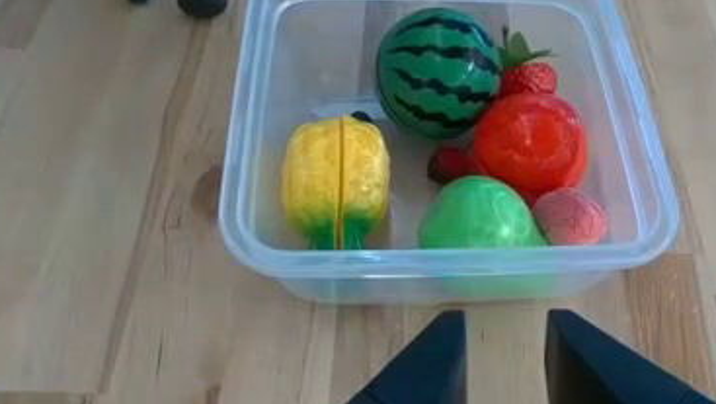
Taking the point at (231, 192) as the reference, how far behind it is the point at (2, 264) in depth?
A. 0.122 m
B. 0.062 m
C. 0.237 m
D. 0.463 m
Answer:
B
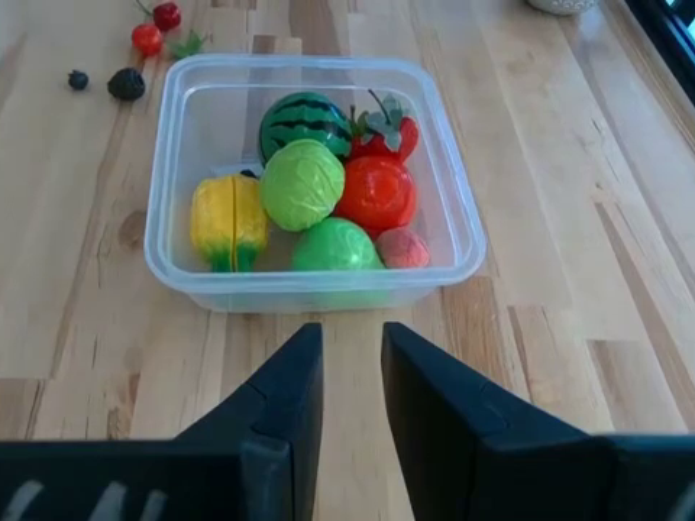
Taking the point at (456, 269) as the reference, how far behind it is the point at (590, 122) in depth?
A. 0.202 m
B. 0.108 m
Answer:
A
